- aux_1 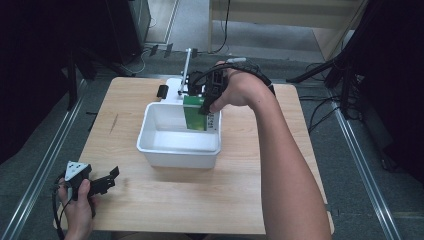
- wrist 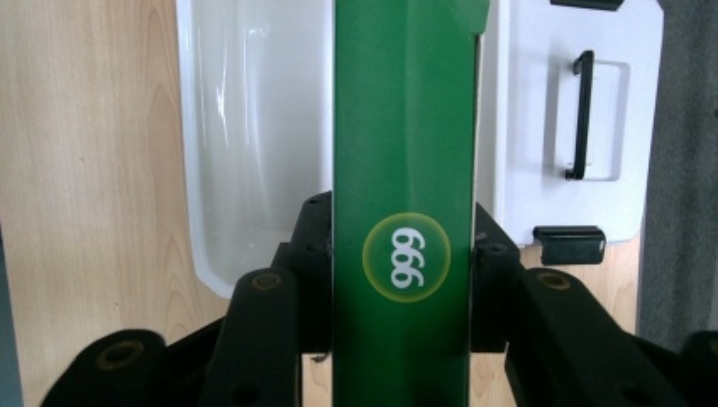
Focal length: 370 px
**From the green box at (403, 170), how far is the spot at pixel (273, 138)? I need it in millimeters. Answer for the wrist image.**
Approx. 260 mm

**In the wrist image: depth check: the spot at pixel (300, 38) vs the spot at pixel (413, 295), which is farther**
The spot at pixel (300, 38)

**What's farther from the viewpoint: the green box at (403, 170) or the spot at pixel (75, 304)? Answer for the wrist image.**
The spot at pixel (75, 304)

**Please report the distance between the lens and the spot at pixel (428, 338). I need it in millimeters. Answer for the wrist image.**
Approx. 76 mm

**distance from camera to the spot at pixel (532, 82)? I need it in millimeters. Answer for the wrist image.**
Approx. 323 mm

